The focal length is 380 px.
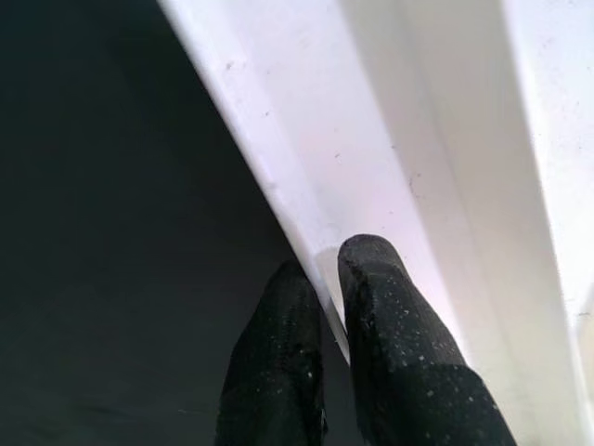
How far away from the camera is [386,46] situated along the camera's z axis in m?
0.10

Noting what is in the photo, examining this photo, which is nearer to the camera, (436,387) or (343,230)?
(436,387)

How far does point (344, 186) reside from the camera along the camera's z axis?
0.11m

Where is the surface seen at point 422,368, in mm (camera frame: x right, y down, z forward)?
(19, 22, 56)

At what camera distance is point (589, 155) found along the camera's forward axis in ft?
0.39

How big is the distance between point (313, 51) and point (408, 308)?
0.237ft

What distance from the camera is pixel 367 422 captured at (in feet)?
0.20

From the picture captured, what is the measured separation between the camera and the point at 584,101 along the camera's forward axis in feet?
0.37

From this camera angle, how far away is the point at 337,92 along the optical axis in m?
0.10

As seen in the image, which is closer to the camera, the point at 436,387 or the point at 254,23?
the point at 436,387

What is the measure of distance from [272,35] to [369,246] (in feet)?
0.20

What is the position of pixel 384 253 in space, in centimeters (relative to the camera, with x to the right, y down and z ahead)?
(1.9, 0.8, 8.2)

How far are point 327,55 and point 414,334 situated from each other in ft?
0.25

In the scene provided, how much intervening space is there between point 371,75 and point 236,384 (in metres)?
0.09

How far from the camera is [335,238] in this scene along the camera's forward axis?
0.12m

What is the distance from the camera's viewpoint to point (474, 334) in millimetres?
142

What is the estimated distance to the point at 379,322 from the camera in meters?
0.06

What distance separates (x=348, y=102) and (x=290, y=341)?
7.0cm

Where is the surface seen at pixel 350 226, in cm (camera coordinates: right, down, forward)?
(1.7, 0.3, 11.6)

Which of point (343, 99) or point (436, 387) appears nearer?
point (436, 387)

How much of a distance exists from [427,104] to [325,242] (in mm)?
51
